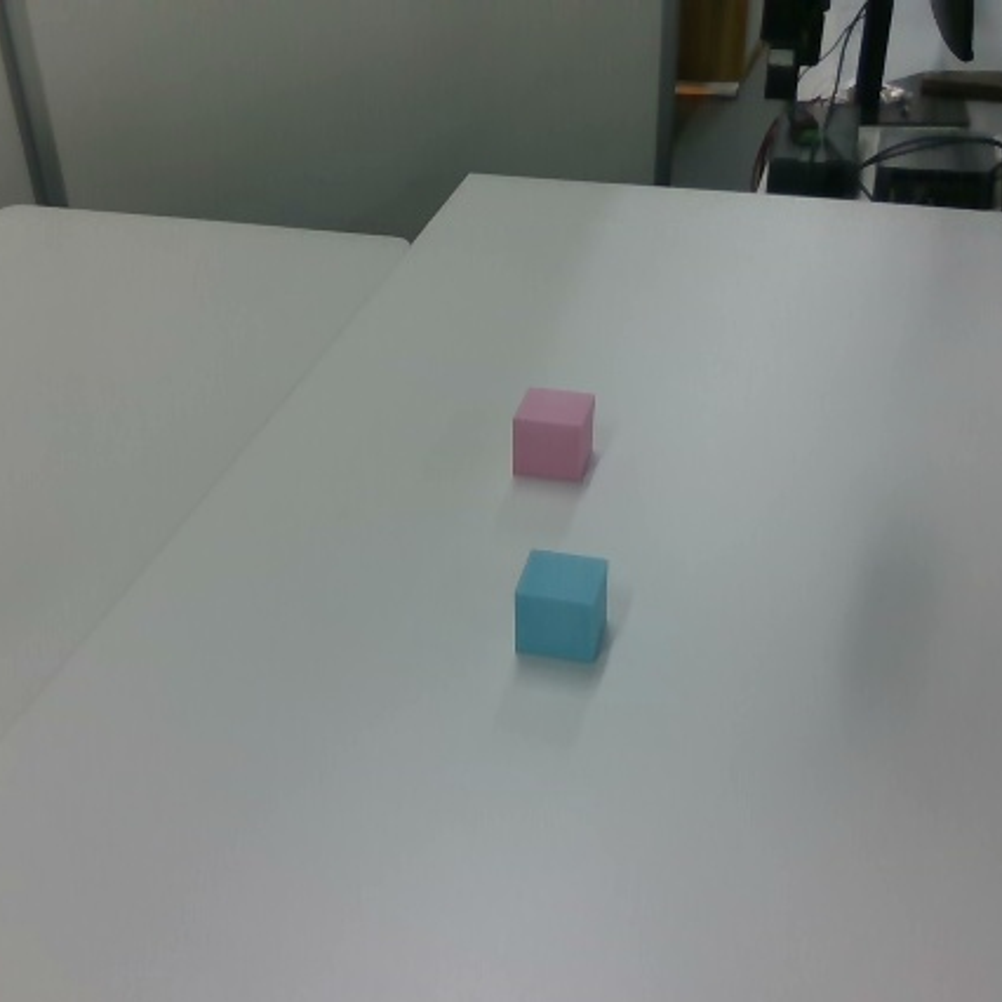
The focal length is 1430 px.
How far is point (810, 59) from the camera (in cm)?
108.4
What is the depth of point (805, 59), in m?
1.085
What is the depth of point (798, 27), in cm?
96.5
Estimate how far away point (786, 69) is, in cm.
99.9
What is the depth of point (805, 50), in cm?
108.2
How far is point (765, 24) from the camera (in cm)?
97.3
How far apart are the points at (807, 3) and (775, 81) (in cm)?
5.4
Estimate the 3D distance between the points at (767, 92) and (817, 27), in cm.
10.2
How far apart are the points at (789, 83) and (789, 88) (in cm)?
0.4
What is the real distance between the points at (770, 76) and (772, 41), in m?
0.032
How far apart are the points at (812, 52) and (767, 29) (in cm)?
12.6
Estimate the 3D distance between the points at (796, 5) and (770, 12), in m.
0.017
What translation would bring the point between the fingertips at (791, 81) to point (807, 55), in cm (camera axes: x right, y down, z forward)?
2.0, -2.9, 2.7
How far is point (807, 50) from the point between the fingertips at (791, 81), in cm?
4.5
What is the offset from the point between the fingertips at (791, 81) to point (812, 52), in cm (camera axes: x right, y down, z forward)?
2.3, -3.0, 2.5
